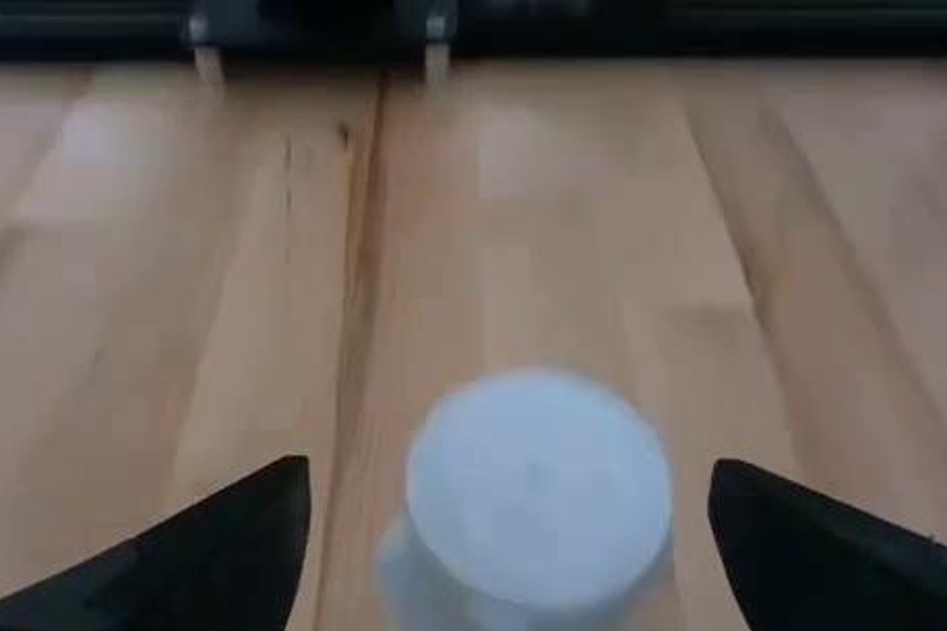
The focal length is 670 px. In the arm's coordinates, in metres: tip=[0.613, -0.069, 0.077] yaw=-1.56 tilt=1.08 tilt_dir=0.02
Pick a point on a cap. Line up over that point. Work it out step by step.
Cap: pixel (538, 493)
Where the gripper would land: (525, 495)
Offset right in the image ≈ 0.001 m
Offset up in the image ≈ -0.007 m
Image right, in the arm's axes = (cos(yaw), sin(yaw)) = (cos(-1.56), sin(-1.56)) = (0.011, -1.000)
Image up, in the arm's axes = (-sin(yaw), cos(yaw)) = (1.000, 0.011)
Move = offset right × image right + offset up × image up = 0.001 × (0.011, -1.000) + (-0.007) × (1.000, 0.011) = (-0.007, -0.001) m
New position = tip + move = (0.613, -0.069) + (-0.007, -0.001) = (0.606, -0.070) m
Length of the move = √((-0.007)² + (-0.001)²) = 0.007 m
Lined up to begin with (within 0.02 m)? 0.007 < 0.02, so yes
